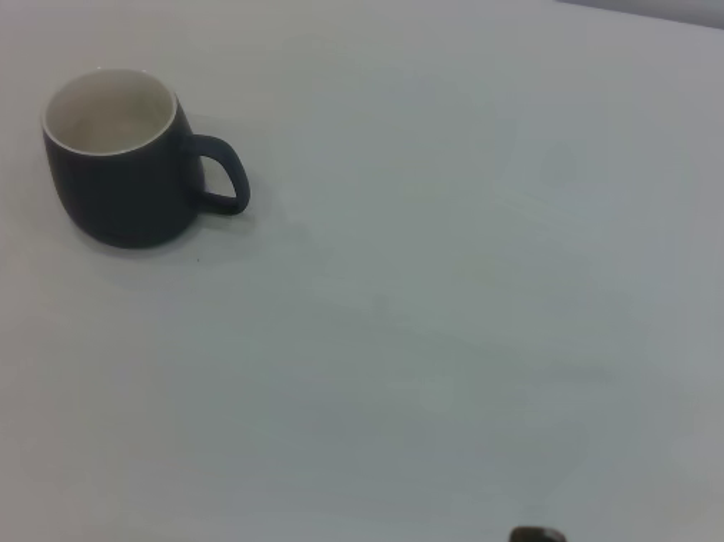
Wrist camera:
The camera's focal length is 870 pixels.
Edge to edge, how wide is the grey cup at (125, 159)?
9.4 cm
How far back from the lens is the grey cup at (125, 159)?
51.8 cm
